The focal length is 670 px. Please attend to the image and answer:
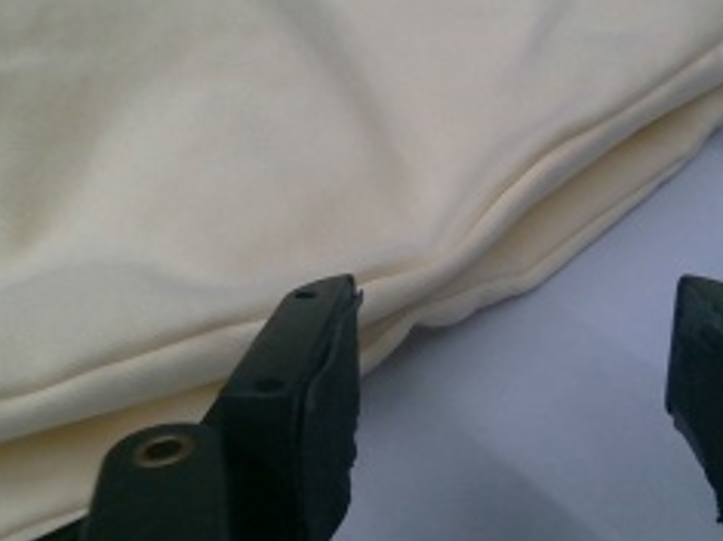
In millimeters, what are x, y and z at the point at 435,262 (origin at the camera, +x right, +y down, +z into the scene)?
(13, -1, 115)

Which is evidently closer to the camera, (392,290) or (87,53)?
(392,290)

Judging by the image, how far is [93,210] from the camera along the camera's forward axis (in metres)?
0.123

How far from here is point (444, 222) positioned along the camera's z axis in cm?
12.4

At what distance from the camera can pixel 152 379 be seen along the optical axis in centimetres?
9.7

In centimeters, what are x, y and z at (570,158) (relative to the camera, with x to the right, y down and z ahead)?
(4.7, -2.5, 14.4)

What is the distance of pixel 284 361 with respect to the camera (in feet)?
0.251

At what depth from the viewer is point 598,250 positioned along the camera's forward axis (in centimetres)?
16.1

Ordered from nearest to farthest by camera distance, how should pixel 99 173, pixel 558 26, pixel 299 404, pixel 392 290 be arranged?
pixel 299 404
pixel 392 290
pixel 99 173
pixel 558 26

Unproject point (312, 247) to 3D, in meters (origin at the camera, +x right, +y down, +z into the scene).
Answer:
(-0.008, -0.004, 0.115)

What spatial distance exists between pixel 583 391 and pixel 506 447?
22 mm

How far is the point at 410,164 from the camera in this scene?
0.143 metres

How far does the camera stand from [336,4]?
0.184 metres

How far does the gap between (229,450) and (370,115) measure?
101 millimetres

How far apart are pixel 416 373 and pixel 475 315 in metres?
0.020

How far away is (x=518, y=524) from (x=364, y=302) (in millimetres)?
54

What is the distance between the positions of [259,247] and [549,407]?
0.068m

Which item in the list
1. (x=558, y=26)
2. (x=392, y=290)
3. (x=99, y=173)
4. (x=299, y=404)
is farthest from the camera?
(x=558, y=26)

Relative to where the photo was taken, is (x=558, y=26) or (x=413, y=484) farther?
(x=558, y=26)

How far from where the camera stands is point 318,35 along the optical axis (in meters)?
0.172

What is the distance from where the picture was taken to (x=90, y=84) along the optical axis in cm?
14.3

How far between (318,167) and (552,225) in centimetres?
6.0
